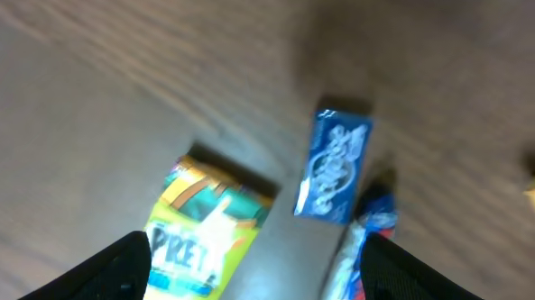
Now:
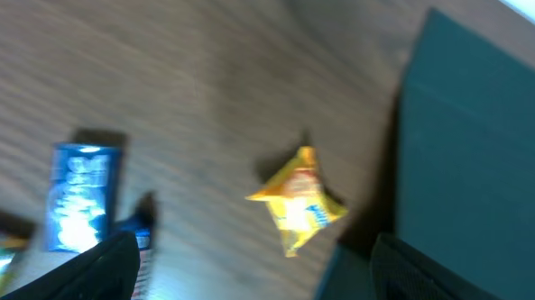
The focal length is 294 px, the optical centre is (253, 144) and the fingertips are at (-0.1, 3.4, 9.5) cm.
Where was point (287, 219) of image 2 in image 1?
out of view
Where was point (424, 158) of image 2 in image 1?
out of view
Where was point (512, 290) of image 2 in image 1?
out of view
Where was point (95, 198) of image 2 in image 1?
[348, 168]
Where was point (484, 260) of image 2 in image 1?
out of view
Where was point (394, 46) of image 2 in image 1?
out of view
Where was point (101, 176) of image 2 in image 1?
[356, 146]
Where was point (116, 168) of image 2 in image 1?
[366, 139]
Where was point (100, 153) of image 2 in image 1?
[355, 122]
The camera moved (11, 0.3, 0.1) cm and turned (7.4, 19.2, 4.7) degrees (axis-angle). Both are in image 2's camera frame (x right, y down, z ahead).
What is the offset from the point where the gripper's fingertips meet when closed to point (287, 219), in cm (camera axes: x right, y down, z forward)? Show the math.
Match in image 1: out of view, so can't triangulate
Depth ≈ 22.7 cm
Right of the camera = (x − centre x) × depth / focal length = (287 − 253) × 22.7 / 294 = 2.6 cm
Down from the camera = (y − centre y) × depth / focal length = (219 − 144) × 22.7 / 294 = 5.8 cm
From the fingertips = (right, down, depth) − fingertips = (2.6, 5.8, 22.7) − (-0.1, 3.4, 9.5) = (2.7, 2.4, 13.2) cm
If I closed now, would that point be between the fingertips? no
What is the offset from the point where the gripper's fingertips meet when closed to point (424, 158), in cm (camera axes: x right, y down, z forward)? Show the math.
Match in image 1: out of view, so can't triangulate
Depth ≈ 24.0 cm
Right of the camera = (x − centre x) × depth / focal length = (424 − 253) × 24.0 / 294 = 14.0 cm
Down from the camera = (y − centre y) × depth / focal length = (158 − 144) × 24.0 / 294 = 1.1 cm
From the fingertips = (right, down, depth) − fingertips = (14.0, 1.1, 24.0) − (-0.1, 3.4, 9.5) = (14.1, -2.3, 14.5) cm
If I closed now, would that point be between the fingertips? no
